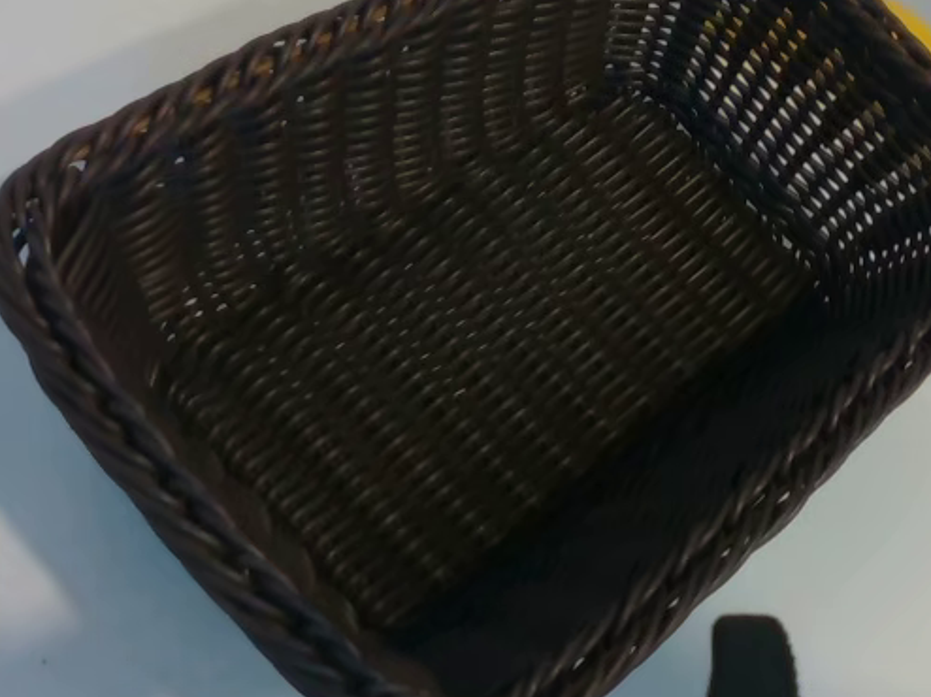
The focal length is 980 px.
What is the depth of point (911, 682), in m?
0.26
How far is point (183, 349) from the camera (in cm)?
22.8
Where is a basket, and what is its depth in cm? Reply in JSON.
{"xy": [112, 407], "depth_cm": 17.1}
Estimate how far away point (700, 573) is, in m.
0.18
